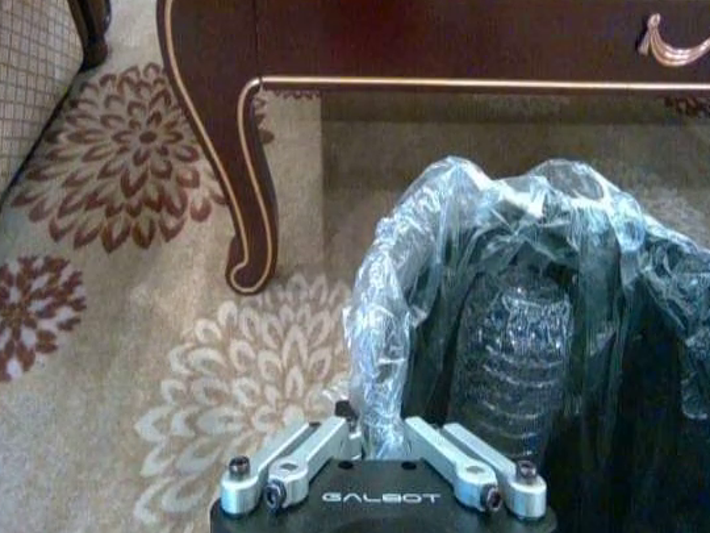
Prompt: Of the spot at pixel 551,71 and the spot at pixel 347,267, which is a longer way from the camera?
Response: spot at pixel 347,267

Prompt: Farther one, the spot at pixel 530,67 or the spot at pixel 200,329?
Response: spot at pixel 200,329

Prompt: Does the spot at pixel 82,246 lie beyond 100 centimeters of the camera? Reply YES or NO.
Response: NO

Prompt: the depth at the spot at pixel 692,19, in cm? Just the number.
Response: 55.7

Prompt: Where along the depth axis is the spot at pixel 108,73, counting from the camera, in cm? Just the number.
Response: 113.0

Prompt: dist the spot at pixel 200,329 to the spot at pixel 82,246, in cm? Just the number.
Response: 29.4

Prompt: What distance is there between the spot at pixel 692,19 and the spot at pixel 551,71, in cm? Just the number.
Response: 17.6

